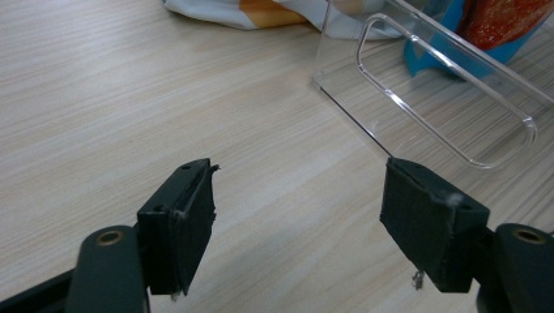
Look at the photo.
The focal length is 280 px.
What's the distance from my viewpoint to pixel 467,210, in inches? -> 2.5
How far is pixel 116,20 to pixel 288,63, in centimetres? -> 14.3
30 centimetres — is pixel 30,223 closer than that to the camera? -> yep
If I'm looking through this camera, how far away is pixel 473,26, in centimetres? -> 19.4
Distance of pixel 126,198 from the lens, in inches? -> 5.6
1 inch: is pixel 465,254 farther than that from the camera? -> yep
